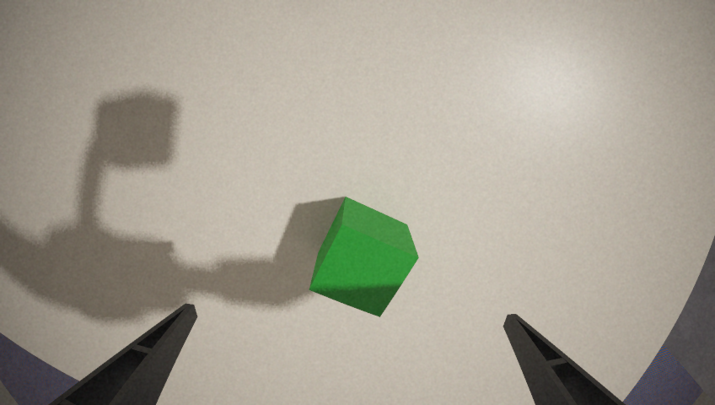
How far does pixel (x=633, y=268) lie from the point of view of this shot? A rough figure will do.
roughly 14 centimetres

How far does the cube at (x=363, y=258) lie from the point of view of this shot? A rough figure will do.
roughly 11 centimetres

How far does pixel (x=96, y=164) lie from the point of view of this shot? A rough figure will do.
roughly 12 centimetres

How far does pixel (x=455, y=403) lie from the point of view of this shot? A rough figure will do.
roughly 18 centimetres

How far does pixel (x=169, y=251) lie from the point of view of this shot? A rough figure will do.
roughly 14 centimetres

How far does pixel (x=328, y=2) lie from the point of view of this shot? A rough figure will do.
roughly 10 centimetres

